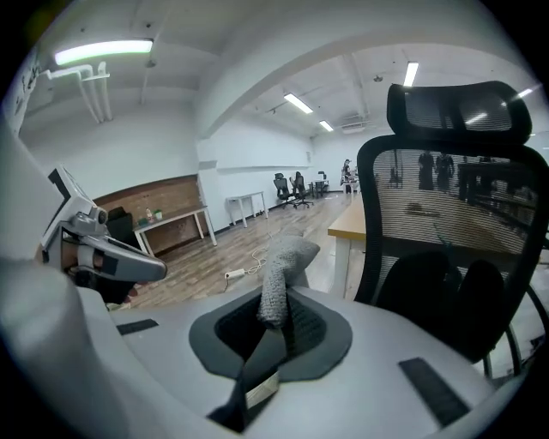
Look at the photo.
Question: Depth of the spot at <292, 252> from the viewer? (Unit: feet)
Answer: I'd estimate 0.4 feet.

Question: Depth of the spot at <174, 263> from the viewer? (Unit: feet)
Answer: I'd estimate 5.7 feet.

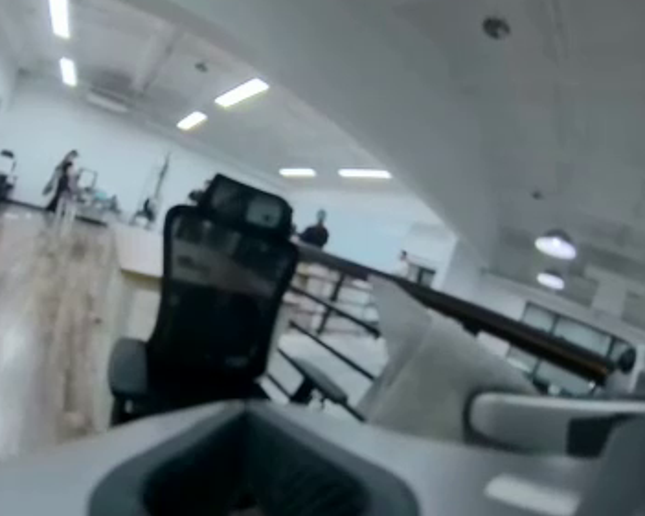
Question: Depth of the spot at <21, 127> from the viewer? (Unit: feet)
Answer: I'd estimate 10.1 feet.

Question: Depth of the spot at <430, 401> from the viewer? (Unit: feet)
Answer: I'd estimate 0.5 feet.

